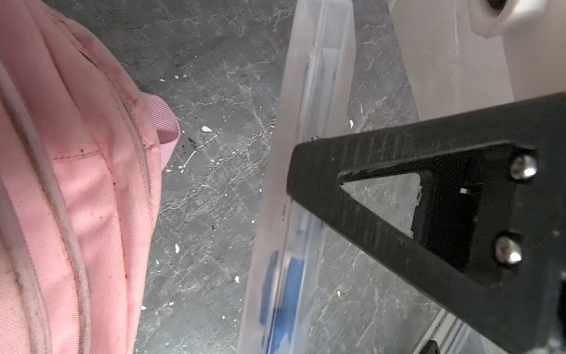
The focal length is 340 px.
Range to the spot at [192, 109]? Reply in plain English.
Depth: 0.320 meters.
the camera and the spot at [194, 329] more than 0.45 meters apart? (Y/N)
N
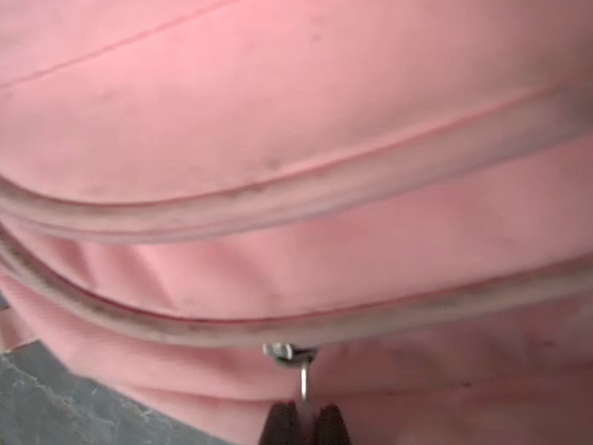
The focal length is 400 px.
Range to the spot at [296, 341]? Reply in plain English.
Depth: 0.098 meters.
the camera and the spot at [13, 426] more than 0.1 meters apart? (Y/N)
Y
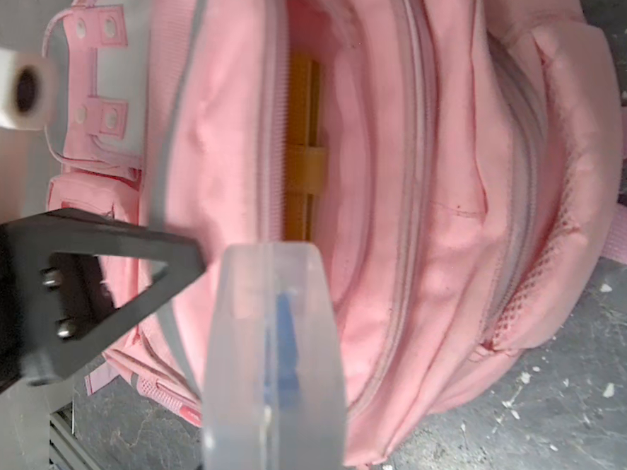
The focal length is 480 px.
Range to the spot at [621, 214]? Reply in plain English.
Depth: 0.225 meters.
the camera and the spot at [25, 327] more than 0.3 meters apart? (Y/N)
N
